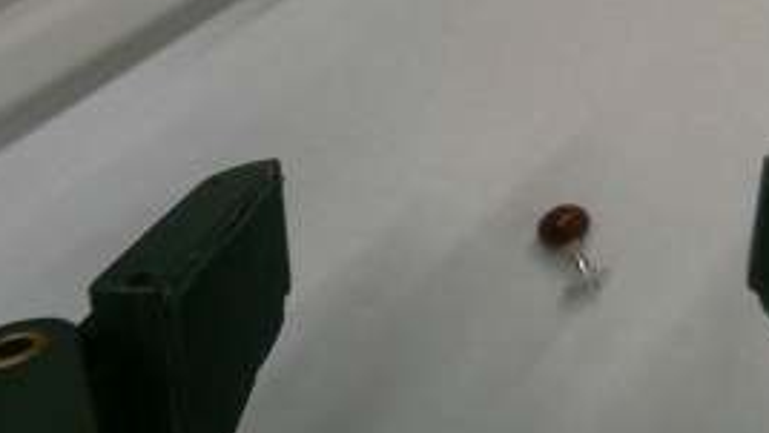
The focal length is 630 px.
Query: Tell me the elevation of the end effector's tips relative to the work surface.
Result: 2.7 cm
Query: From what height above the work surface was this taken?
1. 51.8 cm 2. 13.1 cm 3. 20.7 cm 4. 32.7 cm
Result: 2
